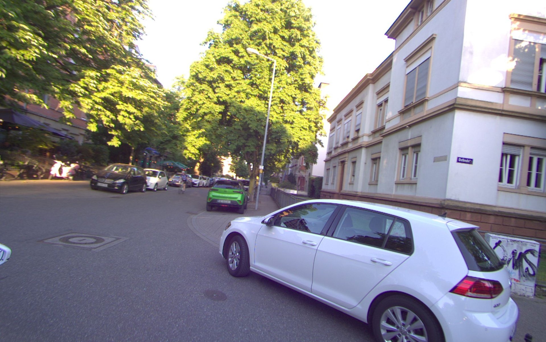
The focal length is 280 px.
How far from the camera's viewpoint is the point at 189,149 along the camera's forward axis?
34.4 meters

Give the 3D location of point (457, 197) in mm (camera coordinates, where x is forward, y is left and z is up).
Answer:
(10028, -6538, -663)

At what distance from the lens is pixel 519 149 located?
10.3 m

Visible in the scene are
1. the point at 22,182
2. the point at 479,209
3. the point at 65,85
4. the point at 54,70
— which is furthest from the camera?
the point at 22,182

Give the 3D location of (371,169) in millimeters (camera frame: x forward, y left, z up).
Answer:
(19273, -6688, 612)

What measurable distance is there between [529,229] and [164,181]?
20997 mm

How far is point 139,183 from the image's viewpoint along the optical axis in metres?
17.1

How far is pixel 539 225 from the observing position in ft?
33.0

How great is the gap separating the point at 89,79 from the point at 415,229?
13.9m

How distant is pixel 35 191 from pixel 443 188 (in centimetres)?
1653

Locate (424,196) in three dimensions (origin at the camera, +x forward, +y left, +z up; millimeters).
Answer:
(11402, -6109, -691)

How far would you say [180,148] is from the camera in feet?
115

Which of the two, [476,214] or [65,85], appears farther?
[65,85]

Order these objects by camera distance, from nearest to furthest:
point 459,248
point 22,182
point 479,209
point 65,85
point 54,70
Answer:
1. point 459,248
2. point 479,209
3. point 54,70
4. point 65,85
5. point 22,182

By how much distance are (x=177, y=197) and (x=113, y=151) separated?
1196 cm

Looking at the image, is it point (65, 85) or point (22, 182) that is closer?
point (65, 85)

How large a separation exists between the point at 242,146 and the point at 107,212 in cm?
1122

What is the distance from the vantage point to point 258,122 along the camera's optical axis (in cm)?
1927

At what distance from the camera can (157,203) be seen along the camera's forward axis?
13504 mm

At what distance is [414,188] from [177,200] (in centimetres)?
1242

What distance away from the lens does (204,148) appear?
118 ft

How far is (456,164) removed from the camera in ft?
33.0

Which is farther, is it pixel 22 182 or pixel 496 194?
pixel 22 182
